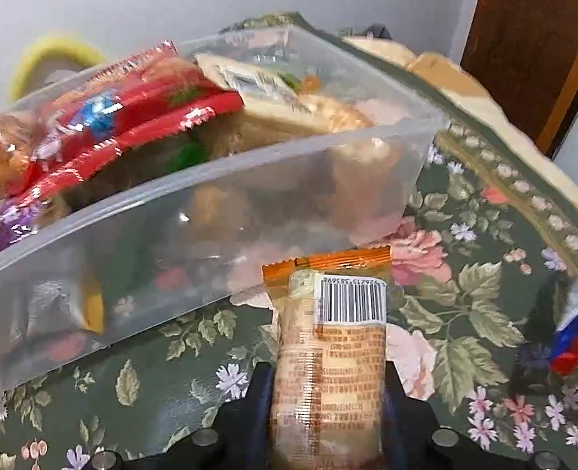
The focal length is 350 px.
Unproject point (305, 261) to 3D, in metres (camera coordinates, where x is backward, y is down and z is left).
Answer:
(-0.127, 0.010, -0.006)

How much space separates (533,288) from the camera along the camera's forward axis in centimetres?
15.0

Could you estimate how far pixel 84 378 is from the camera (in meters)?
0.123

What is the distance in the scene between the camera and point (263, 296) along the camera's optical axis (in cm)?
15.2

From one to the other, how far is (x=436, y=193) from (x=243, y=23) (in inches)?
18.46

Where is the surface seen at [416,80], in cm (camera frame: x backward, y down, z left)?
(-31.4, -16.2, -12.5)

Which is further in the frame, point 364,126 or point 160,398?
point 364,126

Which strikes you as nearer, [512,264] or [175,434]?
[175,434]

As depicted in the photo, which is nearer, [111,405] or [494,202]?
[111,405]

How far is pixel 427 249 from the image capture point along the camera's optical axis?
168 millimetres

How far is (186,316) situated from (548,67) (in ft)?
6.594

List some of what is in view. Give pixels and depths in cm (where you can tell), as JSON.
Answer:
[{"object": "brown door", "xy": [547, 10]}, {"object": "orange cracker pack", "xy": [327, 365], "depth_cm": 10.2}, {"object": "clear plastic box", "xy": [169, 236]}]

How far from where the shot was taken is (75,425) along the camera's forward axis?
10.9cm

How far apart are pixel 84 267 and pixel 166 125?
5.8 cm

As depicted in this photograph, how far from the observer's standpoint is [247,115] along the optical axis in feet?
0.435

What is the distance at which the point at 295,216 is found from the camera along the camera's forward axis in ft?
0.432

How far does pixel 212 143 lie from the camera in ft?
0.449

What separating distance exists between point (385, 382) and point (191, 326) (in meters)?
0.085
